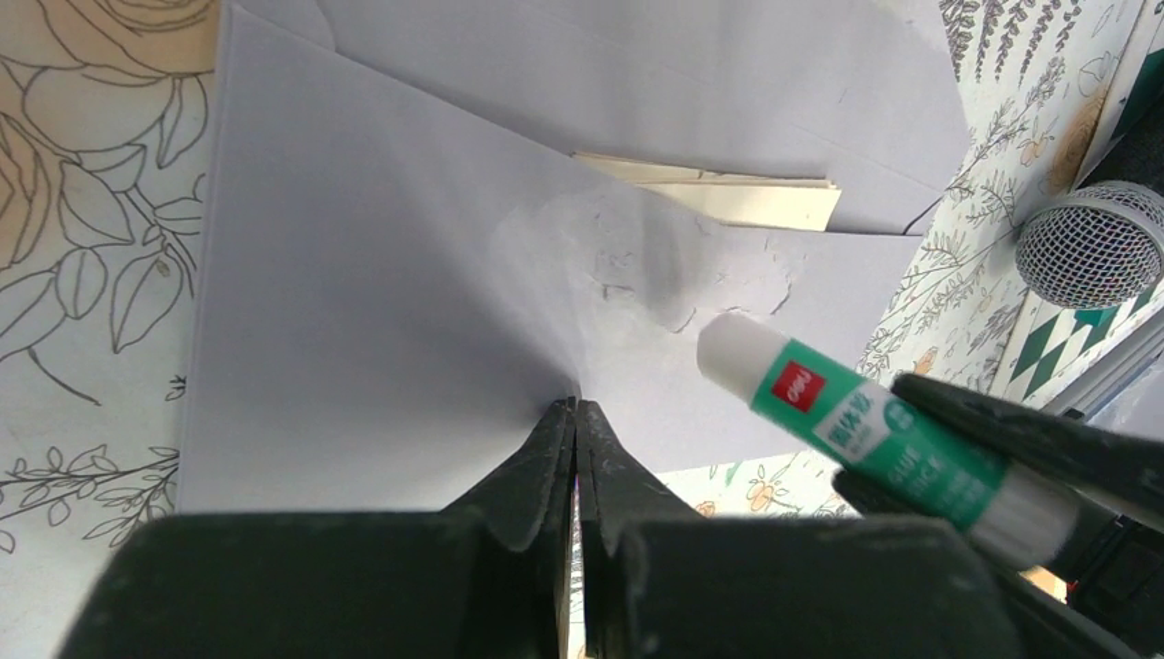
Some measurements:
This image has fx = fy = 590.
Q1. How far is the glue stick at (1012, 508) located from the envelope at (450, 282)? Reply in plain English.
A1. A string stretched from the glue stick at (1012, 508) to the envelope at (450, 282) would measure 114 millimeters.

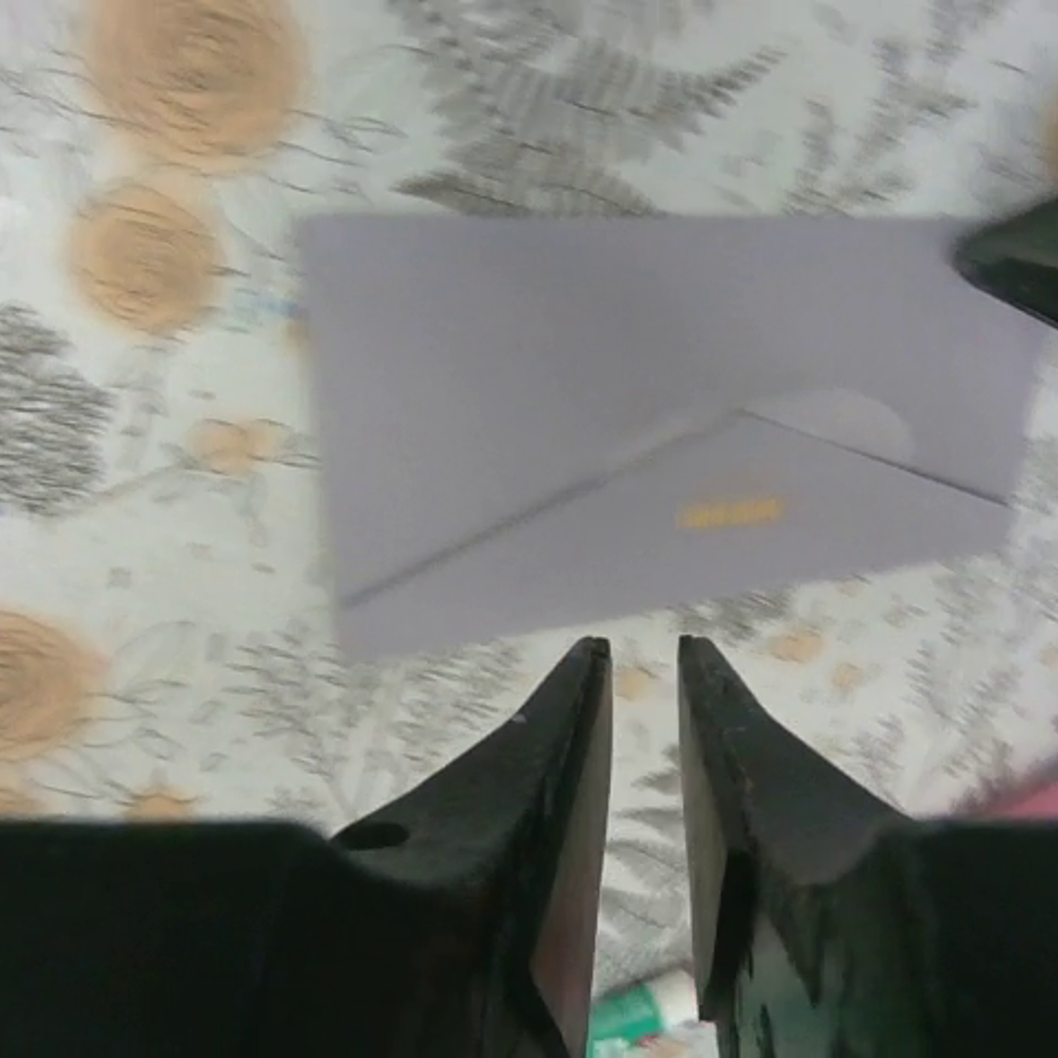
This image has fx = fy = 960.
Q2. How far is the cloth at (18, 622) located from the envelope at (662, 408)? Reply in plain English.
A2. A string stretched from the cloth at (18, 622) to the envelope at (662, 408) would measure 163 millimeters.

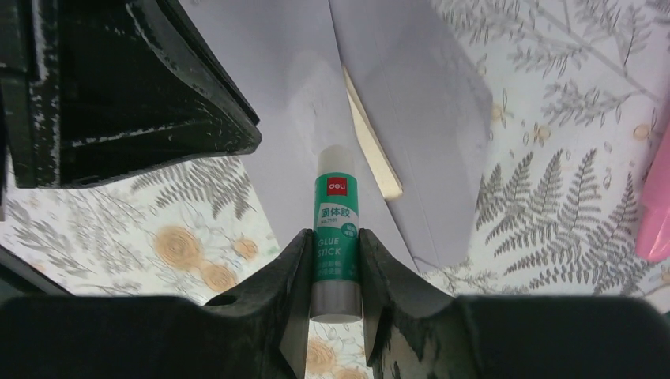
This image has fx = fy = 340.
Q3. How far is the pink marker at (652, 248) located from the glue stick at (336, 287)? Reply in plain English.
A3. A string stretched from the pink marker at (652, 248) to the glue stick at (336, 287) would measure 213 millimeters.

